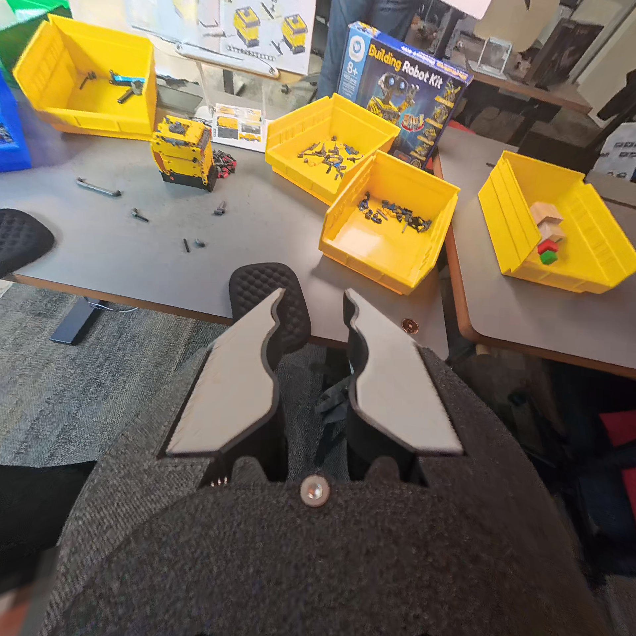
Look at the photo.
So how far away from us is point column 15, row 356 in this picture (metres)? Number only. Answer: 0.971
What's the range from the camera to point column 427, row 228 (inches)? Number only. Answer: 26.2
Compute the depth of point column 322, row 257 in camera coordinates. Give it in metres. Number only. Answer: 0.567
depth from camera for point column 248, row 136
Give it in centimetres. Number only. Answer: 71.6
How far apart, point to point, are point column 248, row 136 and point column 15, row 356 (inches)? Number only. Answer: 44.7
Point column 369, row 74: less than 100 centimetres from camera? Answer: Yes.
